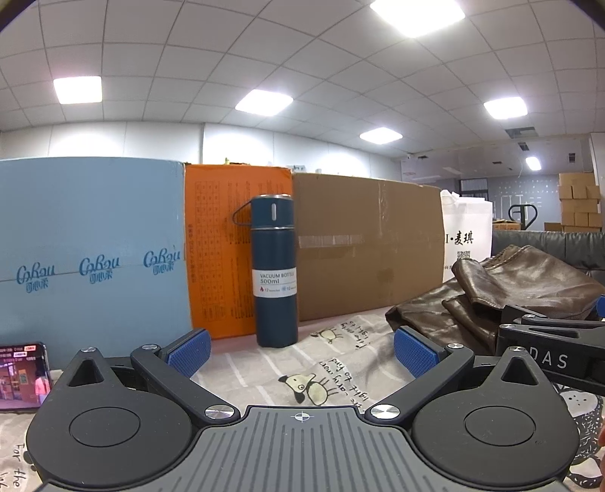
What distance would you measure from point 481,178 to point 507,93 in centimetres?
319.6

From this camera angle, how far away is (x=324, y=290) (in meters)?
0.53

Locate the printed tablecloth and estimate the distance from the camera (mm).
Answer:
(332, 378), 262 mm

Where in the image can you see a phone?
(22, 374)

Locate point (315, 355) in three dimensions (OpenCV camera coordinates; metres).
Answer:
(0.014, 0.123, 0.348)

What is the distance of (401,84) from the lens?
266.0 centimetres

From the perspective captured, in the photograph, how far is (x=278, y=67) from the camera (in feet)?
8.04

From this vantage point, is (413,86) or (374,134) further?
(374,134)

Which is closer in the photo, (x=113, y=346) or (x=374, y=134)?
(x=113, y=346)

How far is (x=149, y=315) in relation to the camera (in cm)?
31.8

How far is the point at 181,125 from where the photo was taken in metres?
3.57

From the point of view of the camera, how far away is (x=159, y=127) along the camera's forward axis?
3.41m

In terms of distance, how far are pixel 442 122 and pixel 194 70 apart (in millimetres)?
3454

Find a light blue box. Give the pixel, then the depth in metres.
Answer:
(86, 246), 0.256 metres

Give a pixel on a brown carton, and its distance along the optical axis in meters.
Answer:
(371, 246), 0.567 meters

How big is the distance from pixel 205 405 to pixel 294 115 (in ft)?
13.95

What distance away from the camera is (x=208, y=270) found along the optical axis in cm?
42.9

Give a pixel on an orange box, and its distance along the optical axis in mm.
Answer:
(219, 246), 434 mm

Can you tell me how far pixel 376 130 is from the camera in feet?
13.70

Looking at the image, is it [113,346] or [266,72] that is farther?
[266,72]

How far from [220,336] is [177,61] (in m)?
2.92

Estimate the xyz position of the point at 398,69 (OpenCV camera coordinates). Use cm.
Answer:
(98.7, -200.1, 236.8)

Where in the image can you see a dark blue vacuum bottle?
[276, 273]
